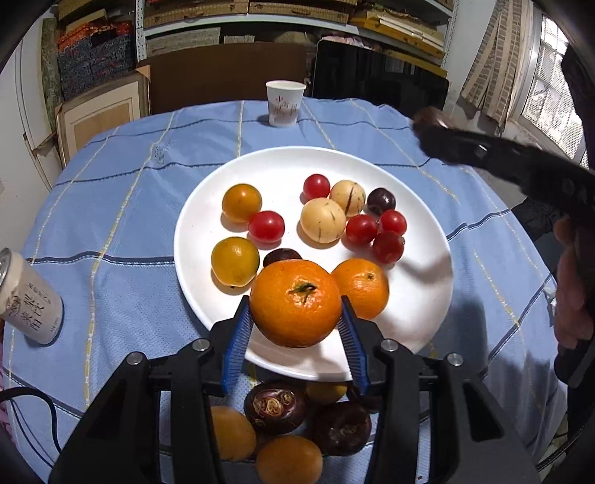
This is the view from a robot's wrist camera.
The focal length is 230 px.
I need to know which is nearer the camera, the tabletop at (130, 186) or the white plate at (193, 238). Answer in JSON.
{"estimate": "white plate"}

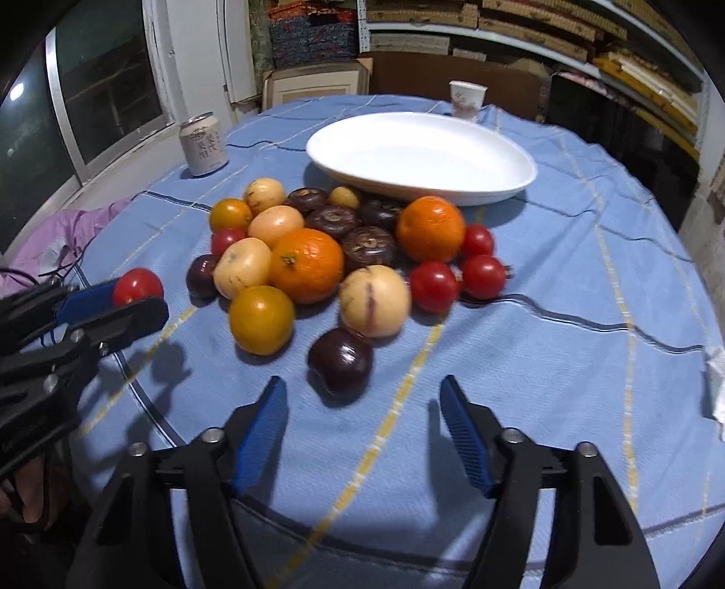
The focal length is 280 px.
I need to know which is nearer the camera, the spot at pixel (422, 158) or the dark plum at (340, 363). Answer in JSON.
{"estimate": "dark plum at (340, 363)"}

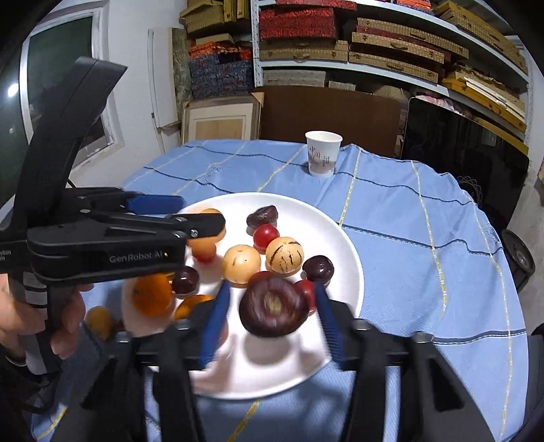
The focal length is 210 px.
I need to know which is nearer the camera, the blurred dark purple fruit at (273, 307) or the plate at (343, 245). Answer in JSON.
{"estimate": "blurred dark purple fruit"}

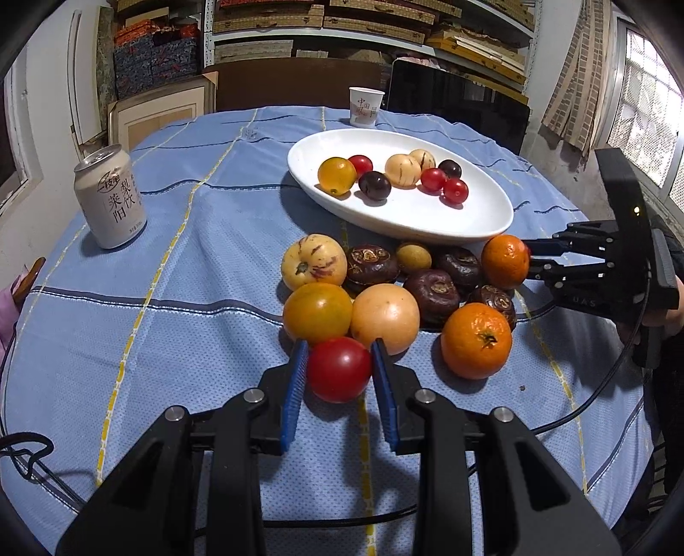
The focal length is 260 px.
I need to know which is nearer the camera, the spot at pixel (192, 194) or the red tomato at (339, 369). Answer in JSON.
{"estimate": "red tomato at (339, 369)"}

